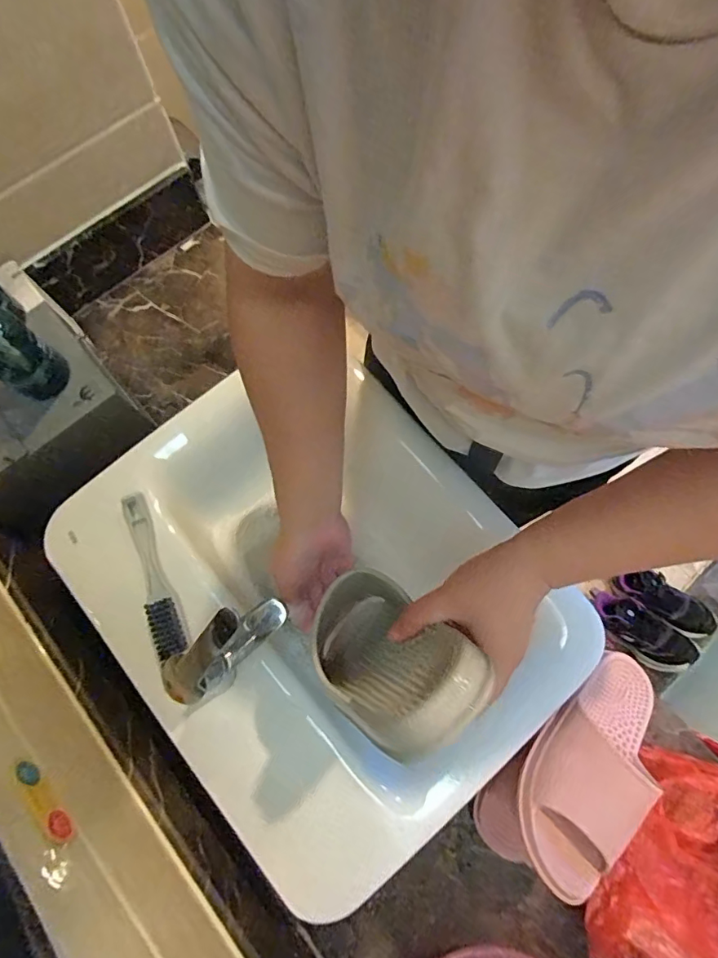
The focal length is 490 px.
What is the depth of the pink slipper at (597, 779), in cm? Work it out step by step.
Edge pixels: (652, 687), (532, 866)
Real size parallel to the image plane: about 22.5 cm
Apparent size = sqrt((652 - 532)^2 + (866 - 687)^2) = 216 px
Distance = focal length * real size / apparent size = 490 * 22.5 / 216 = 51.0 cm
